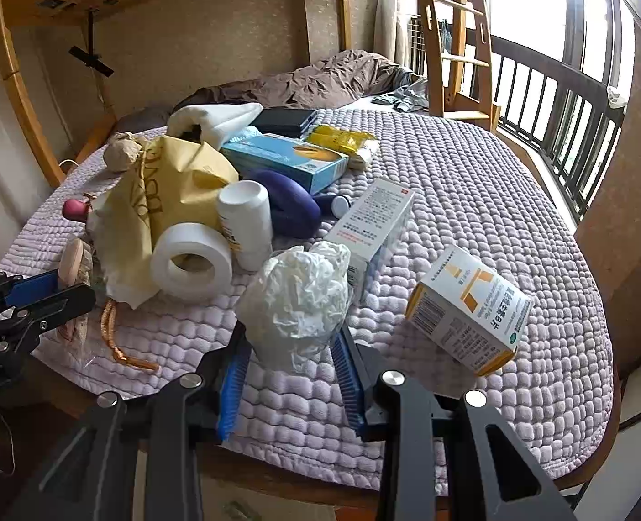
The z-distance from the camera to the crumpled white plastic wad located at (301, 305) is 0.091 meters.
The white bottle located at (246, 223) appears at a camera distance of 0.149 meters.
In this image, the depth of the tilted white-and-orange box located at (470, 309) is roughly 0.116 meters.
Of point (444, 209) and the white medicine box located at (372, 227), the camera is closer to the white medicine box located at (372, 227).
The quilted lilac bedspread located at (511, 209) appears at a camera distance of 0.217 meters.
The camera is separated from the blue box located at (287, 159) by 0.199 meters.
